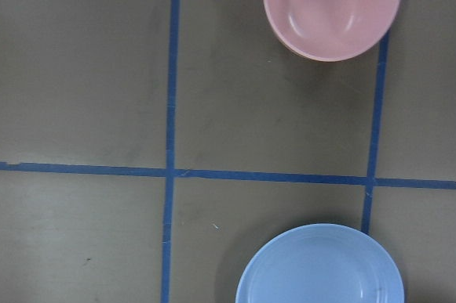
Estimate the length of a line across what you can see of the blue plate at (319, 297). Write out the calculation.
Real span ~ 19.9 cm
Edges: (235, 299), (404, 299)
Span in pixels = 404 - 235 = 169 px
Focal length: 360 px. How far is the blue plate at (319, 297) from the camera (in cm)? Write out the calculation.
Distance from the camera = focal length * real span / span in pixels = 360 * 19.9 / 169 = 42.4 cm
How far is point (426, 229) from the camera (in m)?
0.445
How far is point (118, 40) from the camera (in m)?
0.411
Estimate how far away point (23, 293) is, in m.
0.446
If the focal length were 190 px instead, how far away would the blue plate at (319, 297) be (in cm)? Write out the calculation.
Distance from the camera = focal length * real span / span in pixels = 190 * 19.9 / 169 = 22.4 cm
